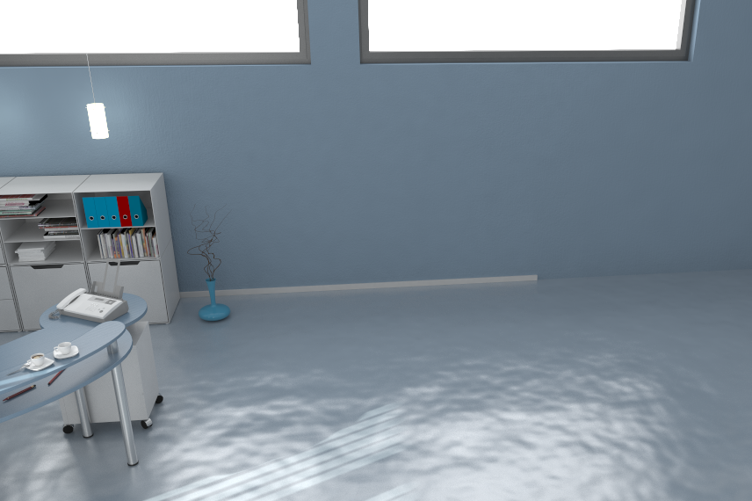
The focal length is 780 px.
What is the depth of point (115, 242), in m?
6.236
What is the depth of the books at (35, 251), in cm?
624.4
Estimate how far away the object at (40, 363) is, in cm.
394.7
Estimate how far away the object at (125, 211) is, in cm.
615.3
